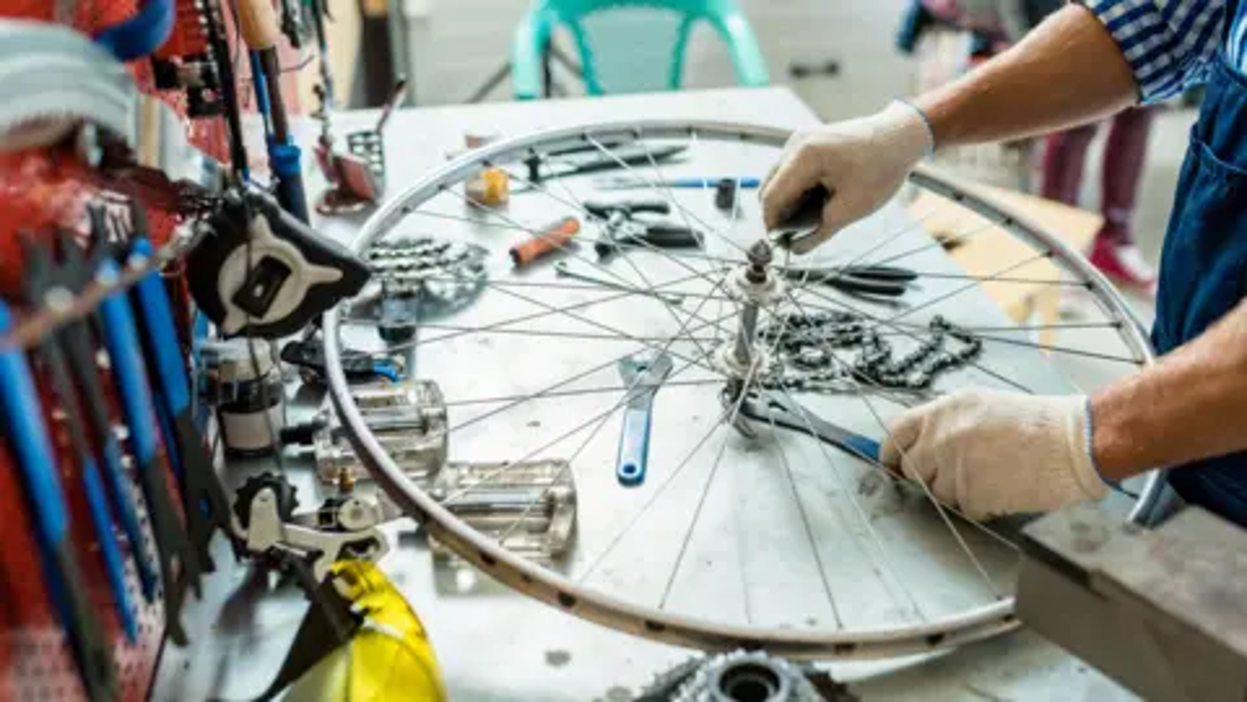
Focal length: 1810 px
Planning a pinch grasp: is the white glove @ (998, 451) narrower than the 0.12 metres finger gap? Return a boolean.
True
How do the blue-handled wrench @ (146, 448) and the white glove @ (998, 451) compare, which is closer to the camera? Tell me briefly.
the blue-handled wrench
